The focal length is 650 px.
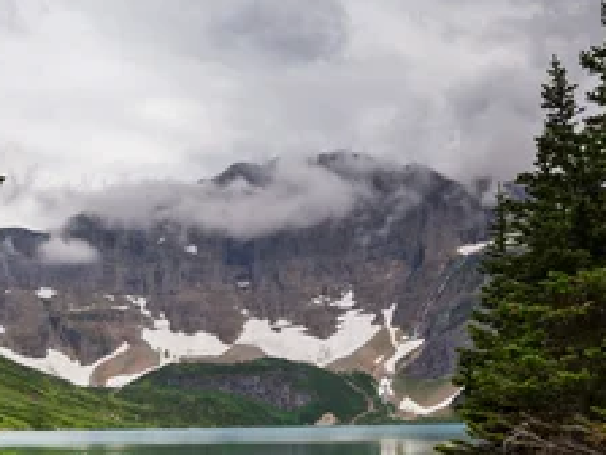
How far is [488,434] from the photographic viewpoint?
17.3 metres

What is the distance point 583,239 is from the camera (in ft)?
60.7

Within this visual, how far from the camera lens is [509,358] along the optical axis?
50.4 ft

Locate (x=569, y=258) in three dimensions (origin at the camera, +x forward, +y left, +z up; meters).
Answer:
(17.99, -6.84, -0.93)

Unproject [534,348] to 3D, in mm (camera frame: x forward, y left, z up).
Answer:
(15274, -5115, -2821)

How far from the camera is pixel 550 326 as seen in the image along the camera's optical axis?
1480 centimetres

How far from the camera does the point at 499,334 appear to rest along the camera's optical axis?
2124cm

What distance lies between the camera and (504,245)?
24802mm

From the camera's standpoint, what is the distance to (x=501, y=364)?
14650 mm

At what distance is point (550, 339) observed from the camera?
14.9 m

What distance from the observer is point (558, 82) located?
24.1m
